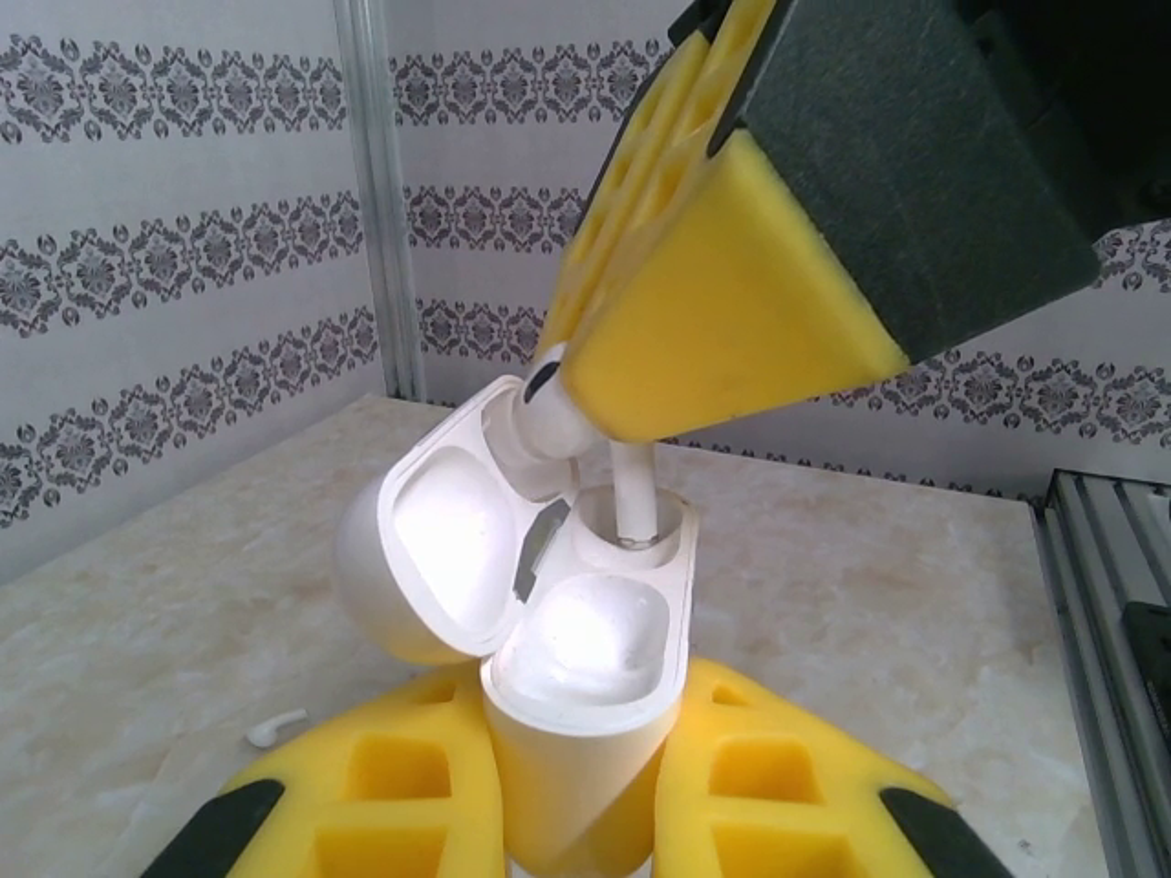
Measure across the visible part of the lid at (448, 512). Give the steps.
Real size ≈ 2.0 cm
Edge pixels: (402, 459), (513, 586)
Apparent size = √((513 − 402)² + (586 − 459)²) = 169 px
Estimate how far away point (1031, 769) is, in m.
0.364
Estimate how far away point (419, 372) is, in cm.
93.0
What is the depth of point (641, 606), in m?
0.088
